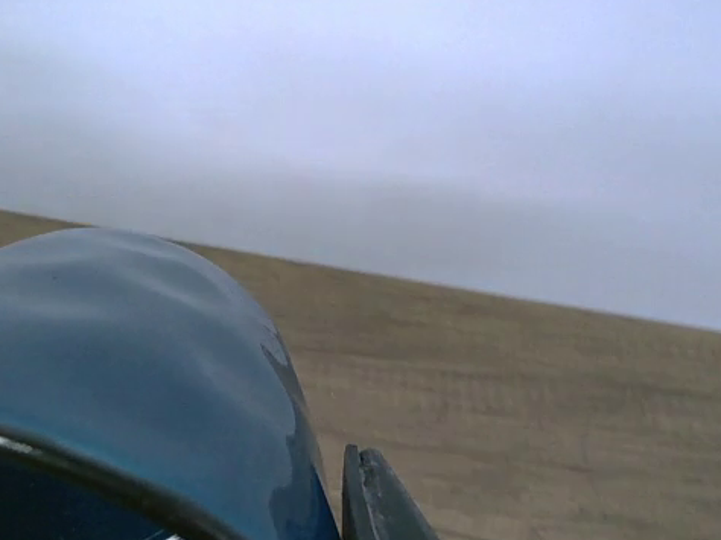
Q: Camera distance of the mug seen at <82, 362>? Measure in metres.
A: 0.066 metres
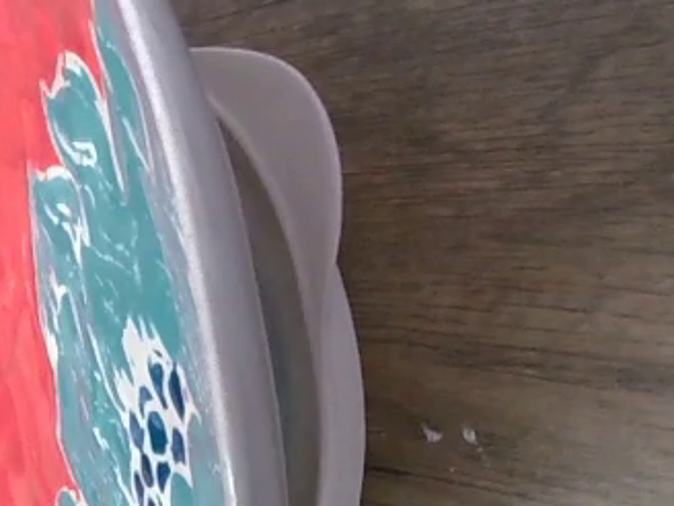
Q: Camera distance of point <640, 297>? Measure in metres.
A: 0.157 metres
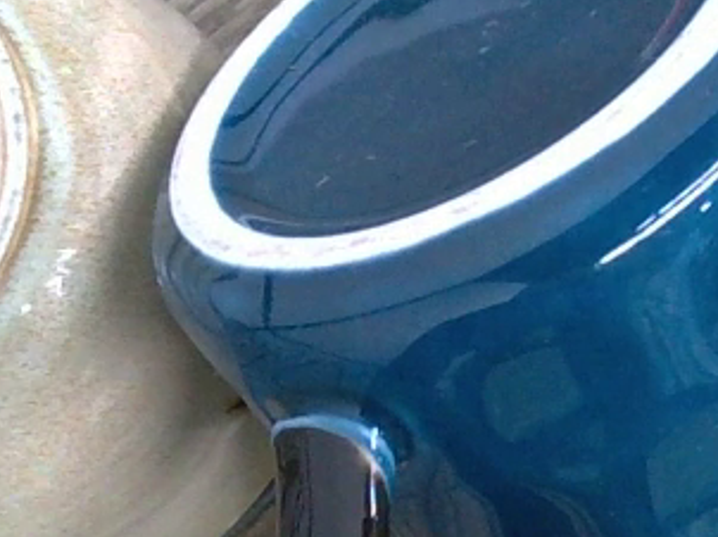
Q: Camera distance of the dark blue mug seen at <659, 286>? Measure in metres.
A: 0.077 metres
